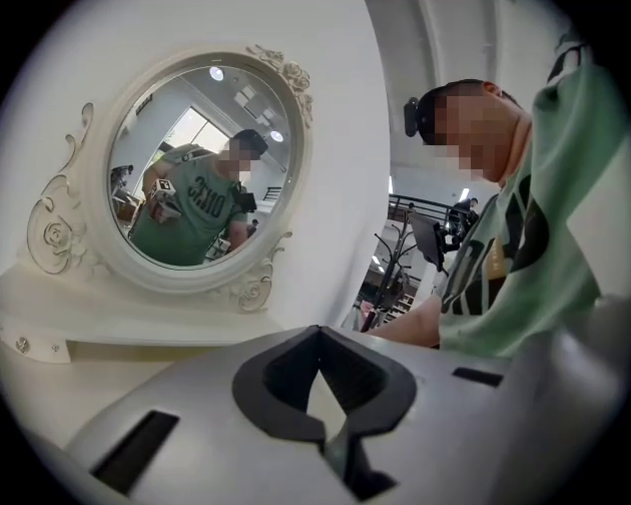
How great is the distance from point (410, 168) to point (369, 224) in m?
4.699

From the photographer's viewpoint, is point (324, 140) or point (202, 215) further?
point (324, 140)

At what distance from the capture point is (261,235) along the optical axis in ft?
1.480

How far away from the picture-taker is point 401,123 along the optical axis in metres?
3.437

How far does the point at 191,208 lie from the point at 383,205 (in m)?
1.666

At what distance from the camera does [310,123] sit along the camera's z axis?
0.414m

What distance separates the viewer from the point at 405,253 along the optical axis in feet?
3.416

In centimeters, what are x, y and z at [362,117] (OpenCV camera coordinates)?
(26.1, -76.3, 66.2)

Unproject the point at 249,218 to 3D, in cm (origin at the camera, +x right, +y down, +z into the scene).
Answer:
(-20.2, -10.3, 43.9)

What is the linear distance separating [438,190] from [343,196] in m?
5.436

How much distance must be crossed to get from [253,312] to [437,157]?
5915 mm

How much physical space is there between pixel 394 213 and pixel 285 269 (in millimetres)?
3978

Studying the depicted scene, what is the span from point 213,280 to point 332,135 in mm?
667

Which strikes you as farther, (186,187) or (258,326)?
(258,326)

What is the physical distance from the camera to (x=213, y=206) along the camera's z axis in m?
0.341

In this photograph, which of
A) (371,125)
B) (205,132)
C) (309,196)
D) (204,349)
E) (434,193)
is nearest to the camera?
(205,132)

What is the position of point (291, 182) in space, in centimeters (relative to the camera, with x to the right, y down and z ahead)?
(-7.9, -23.2, 47.3)

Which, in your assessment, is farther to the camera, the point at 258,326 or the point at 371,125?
the point at 371,125

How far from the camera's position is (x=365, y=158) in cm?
83.4

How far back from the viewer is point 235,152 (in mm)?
335

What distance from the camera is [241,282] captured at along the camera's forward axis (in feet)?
1.383

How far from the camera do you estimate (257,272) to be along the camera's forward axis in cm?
45.9

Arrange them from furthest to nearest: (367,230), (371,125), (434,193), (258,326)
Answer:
(434,193) → (367,230) → (371,125) → (258,326)
